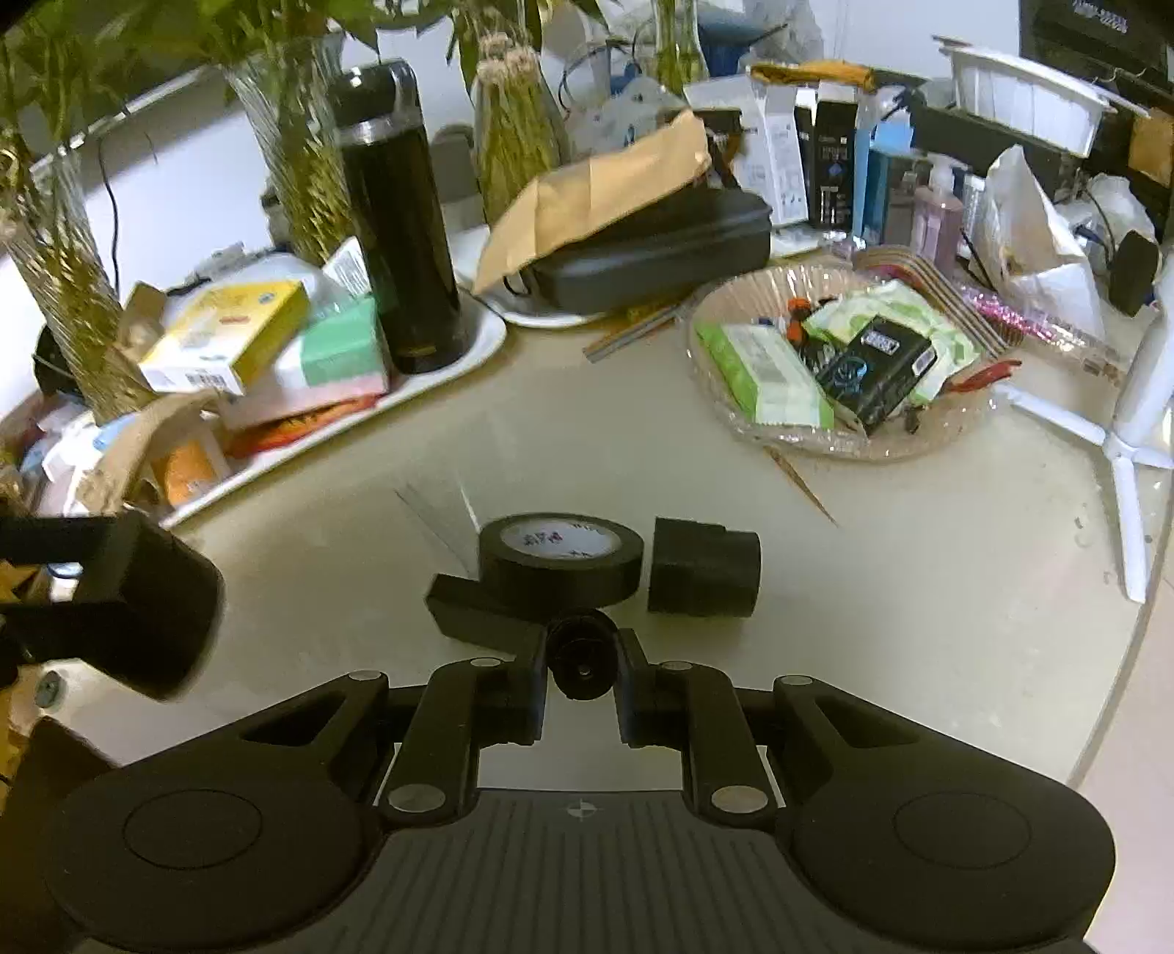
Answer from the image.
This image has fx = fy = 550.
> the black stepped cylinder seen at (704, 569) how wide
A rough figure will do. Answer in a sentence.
For the black stepped cylinder seen at (704, 569), the width is 5 cm.
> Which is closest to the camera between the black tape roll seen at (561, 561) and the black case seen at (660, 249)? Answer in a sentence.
Between the black case seen at (660, 249) and the black tape roll seen at (561, 561), the nearer to the camera turns out to be the black tape roll.
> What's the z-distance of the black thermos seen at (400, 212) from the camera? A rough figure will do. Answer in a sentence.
From the viewpoint of this photo, the black thermos seen at (400, 212) is 32 cm away.
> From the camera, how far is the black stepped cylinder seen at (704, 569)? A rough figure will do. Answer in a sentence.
The range from the camera to the black stepped cylinder seen at (704, 569) is 22 cm.
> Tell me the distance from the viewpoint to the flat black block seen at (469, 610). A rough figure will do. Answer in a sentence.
The z-distance from the camera to the flat black block seen at (469, 610) is 23 cm.
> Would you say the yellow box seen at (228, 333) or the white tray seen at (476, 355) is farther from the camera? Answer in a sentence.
Comparing the white tray seen at (476, 355) and the yellow box seen at (228, 333), the more distant object is the white tray.
